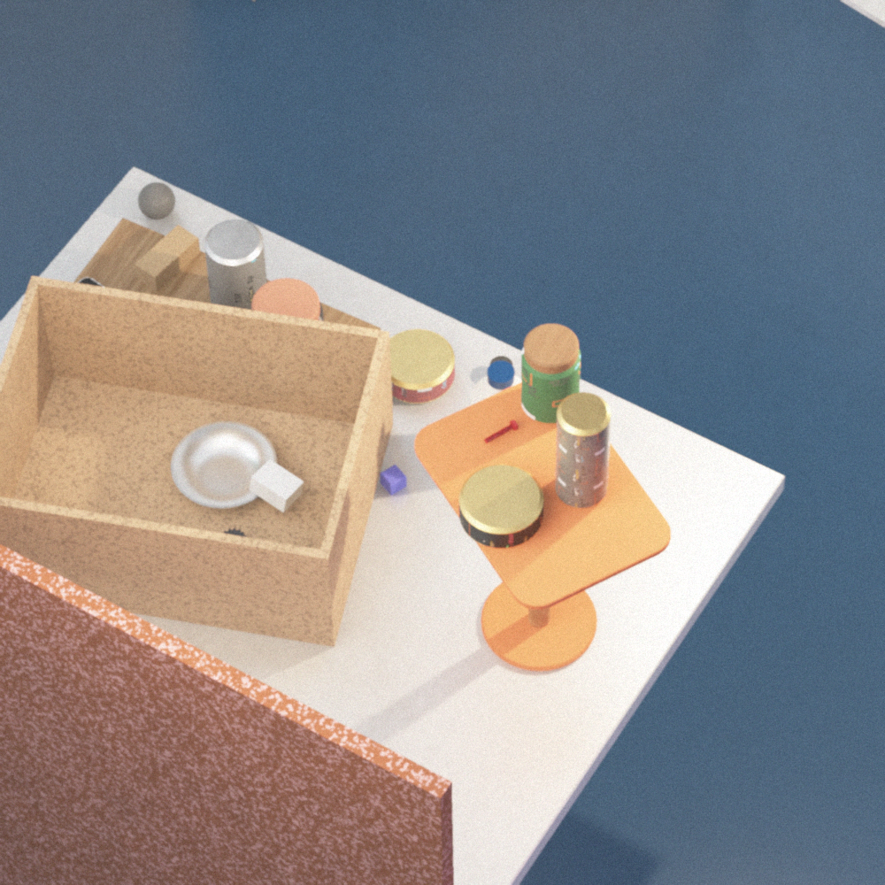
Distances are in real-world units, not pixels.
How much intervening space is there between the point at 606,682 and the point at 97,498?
0.604 meters

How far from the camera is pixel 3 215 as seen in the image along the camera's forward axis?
16.061 feet

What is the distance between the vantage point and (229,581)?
361.3 cm

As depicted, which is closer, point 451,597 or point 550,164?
point 451,597

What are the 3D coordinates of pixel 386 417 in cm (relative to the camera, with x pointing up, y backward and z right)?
(2.8, -378.7, -6.2)

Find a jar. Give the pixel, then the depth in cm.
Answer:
(549, 371), 345.4 cm

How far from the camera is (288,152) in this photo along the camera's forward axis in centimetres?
495.7

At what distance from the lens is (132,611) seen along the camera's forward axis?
12.150 ft

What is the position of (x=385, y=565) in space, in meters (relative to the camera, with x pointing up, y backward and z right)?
(-0.134, -3.737, -0.062)

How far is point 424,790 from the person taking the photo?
10.218 ft

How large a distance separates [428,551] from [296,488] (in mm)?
160

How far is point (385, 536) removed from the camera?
375.9cm

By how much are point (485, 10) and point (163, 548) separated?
173.9 centimetres

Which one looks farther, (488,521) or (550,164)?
(550,164)

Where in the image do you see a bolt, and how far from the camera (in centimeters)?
(503, 431), 351.5 centimeters

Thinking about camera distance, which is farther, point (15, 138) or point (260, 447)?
point (15, 138)

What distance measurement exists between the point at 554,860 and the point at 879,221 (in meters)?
1.127

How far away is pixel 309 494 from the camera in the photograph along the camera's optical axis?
378.9cm

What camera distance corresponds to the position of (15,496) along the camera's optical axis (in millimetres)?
3793
